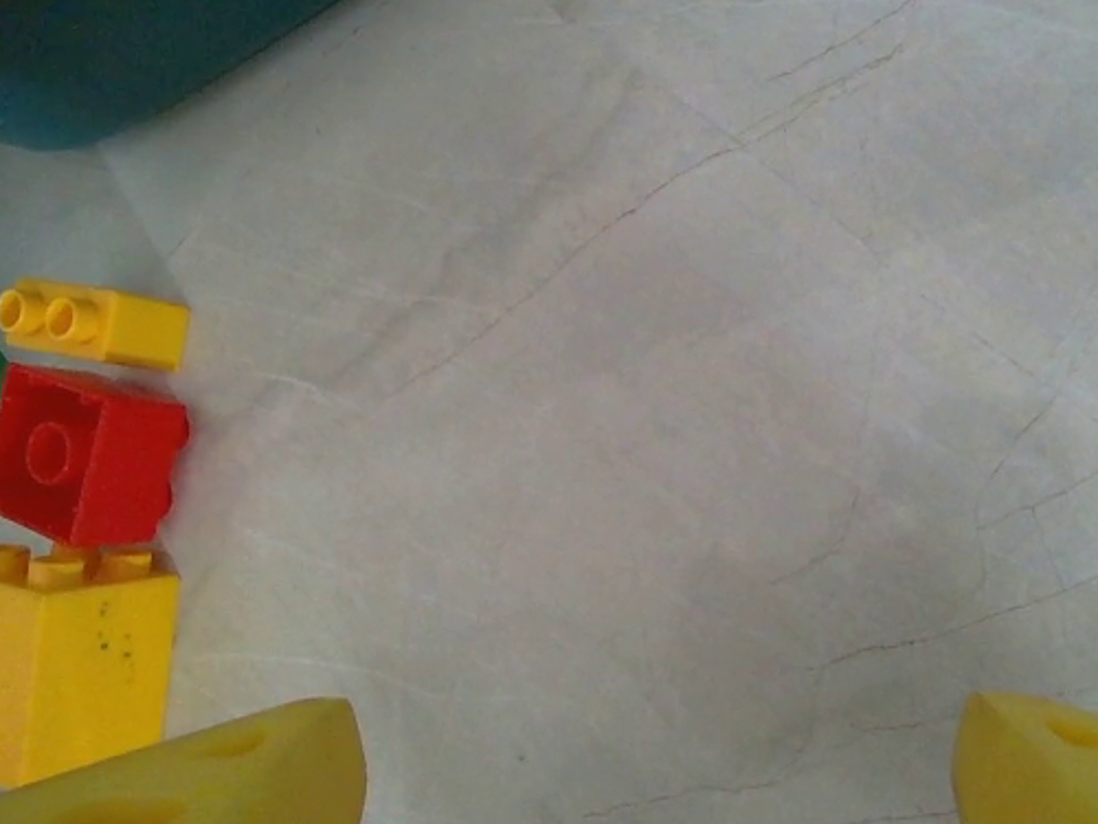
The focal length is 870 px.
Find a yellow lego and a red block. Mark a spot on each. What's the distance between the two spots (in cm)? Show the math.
Yellow lego: pixel (45, 315), depth ≈ 18.3 cm
Red block: pixel (84, 444), depth ≈ 17.6 cm
Difference in the image plane ≈ 3.0 cm
Depth difference = 18.3 - 17.6 = 0.7 cm
Straight-line distance = √(difference in the image plane² + depth difference²) = √(3.0² + 0.7²) = 3.1 cm
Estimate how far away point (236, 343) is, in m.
0.190
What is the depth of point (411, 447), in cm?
17.3
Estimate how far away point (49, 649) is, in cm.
16.5
